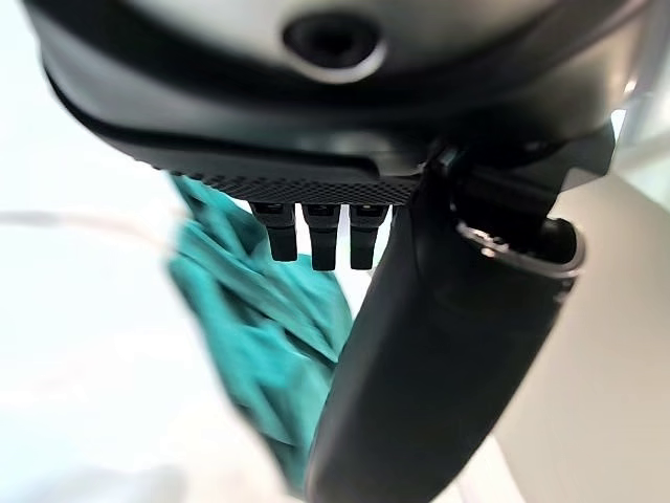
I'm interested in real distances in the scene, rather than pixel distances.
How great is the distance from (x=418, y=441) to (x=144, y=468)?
0.522ft

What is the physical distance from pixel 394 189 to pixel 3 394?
0.195 meters

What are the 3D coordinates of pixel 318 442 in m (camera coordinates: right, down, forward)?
(-0.009, 0.052, 0.092)

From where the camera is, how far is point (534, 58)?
0.135 feet

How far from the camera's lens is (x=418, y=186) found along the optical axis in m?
0.069

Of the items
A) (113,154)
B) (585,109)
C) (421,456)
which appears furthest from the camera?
(113,154)

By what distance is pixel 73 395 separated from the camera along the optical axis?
6.13 inches

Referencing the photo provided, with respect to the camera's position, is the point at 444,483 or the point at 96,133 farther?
the point at 444,483

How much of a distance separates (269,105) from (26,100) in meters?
0.303

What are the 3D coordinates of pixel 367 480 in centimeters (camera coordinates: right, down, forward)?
(0.4, 5.5, 8.0)

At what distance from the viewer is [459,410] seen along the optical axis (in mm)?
63

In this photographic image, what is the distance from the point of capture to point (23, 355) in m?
0.152

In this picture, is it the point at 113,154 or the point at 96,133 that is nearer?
the point at 96,133

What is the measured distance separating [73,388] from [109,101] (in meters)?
0.173

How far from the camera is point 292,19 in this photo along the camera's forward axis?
1.64 inches

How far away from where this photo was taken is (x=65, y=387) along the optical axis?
6.13 inches

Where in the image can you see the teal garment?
[262, 325]

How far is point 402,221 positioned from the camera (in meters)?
0.063
